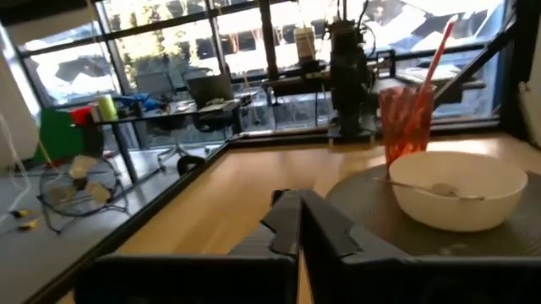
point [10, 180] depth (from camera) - 3.93 m.
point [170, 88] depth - 3.58 m.
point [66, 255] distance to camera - 2.06 m.
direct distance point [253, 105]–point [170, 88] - 1.33 m.
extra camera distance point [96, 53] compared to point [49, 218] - 1.21 m.
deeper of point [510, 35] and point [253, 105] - Point [253, 105].
